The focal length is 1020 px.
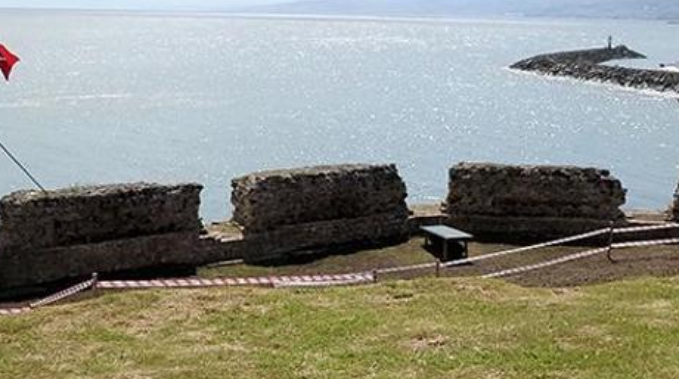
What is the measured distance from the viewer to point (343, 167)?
2081 cm

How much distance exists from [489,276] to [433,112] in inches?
2359

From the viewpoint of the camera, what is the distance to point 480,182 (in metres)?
21.3

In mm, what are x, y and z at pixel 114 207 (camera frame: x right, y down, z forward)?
(-4024, 319, 18368)

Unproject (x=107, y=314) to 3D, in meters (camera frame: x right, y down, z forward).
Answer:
(-3.22, 1.74, 14.22)

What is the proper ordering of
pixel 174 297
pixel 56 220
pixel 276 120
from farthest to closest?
pixel 276 120
pixel 56 220
pixel 174 297

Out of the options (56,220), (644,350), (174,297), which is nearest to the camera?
(644,350)

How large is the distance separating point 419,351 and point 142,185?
28.6 ft

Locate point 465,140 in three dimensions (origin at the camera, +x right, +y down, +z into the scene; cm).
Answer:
(747, -288, 6032)

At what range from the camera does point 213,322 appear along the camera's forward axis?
44.9 ft

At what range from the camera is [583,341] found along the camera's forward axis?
11.9 m

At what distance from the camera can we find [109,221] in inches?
724

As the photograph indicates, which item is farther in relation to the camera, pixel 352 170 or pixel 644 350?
pixel 352 170

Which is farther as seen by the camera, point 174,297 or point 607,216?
point 607,216

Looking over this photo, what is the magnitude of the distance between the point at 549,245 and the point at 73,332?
10.2 metres

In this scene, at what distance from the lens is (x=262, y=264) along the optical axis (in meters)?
19.1

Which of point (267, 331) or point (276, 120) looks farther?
point (276, 120)

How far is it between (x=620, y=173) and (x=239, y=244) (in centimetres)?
3161

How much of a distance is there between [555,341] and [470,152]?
43227 mm

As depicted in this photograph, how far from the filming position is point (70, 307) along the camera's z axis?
14701 millimetres

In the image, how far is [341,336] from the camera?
12.5 metres

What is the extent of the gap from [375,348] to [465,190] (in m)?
9.91

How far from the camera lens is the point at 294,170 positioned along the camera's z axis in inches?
804
